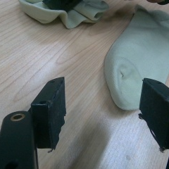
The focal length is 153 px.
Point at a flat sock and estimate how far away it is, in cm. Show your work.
Pixel: (146, 55)
Endpoints: (115, 41), (167, 77)
Span in the image = √((167 - 115)² + (77 - 41)²) = 63 px
Physical span ≈ 7.2 cm
Distance = focal length × physical span / span in the image = 153 × 7.2 / 63 = 17.5 cm
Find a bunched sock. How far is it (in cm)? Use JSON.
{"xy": [81, 13], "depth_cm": 17.7}
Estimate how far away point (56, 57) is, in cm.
14.8
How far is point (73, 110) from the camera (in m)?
0.125
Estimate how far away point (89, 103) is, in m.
0.132
